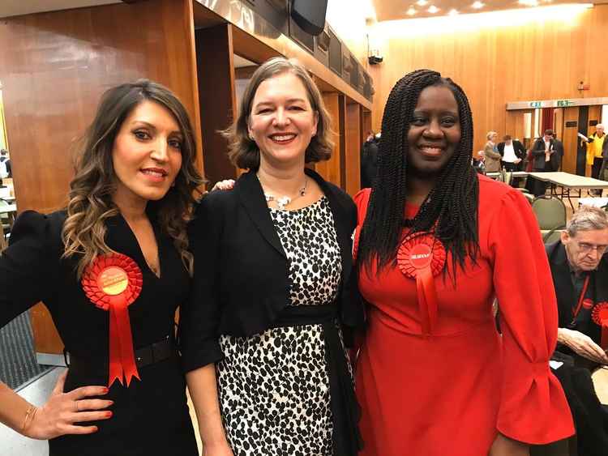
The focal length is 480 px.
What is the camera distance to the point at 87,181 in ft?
4.10

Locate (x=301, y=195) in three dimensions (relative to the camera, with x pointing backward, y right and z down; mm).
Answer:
(-1525, -6, -102)

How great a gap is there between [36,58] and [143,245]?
2805 mm

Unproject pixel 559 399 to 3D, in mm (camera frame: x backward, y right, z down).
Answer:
(-1249, 662, 445)

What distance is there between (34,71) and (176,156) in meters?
2.76

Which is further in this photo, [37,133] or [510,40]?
[510,40]

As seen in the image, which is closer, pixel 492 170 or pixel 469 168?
pixel 469 168

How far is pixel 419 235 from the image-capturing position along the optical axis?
138 cm

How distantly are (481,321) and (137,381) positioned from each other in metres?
0.95

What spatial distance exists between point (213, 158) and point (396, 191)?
2.69 metres

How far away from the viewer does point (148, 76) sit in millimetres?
3162

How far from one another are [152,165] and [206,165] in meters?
2.73

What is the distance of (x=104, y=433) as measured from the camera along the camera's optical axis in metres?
1.21

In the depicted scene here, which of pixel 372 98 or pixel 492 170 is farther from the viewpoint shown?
pixel 372 98

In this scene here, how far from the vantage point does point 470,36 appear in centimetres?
1634

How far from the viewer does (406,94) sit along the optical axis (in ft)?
4.46

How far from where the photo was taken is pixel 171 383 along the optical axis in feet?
4.31

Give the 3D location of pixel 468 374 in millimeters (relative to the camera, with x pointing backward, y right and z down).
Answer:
(-1349, 461, 410)

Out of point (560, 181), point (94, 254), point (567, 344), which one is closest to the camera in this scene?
point (94, 254)

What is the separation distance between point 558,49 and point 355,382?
1792cm

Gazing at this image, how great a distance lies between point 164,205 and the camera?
1403mm

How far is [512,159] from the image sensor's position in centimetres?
1350

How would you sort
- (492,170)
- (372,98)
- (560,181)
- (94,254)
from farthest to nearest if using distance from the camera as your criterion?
(372,98), (492,170), (560,181), (94,254)
